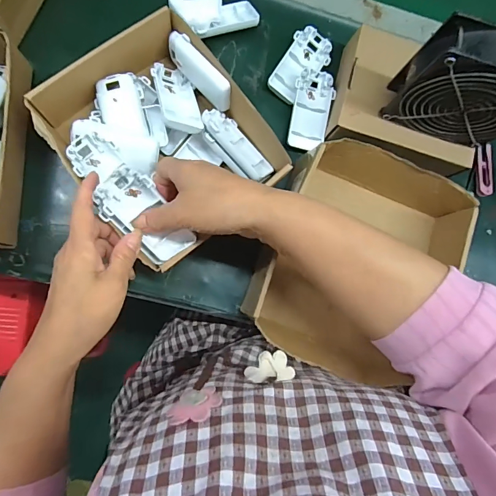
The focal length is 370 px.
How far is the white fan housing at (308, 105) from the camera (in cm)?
44.2
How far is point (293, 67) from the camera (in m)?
0.444
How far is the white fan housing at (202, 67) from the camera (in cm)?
39.8
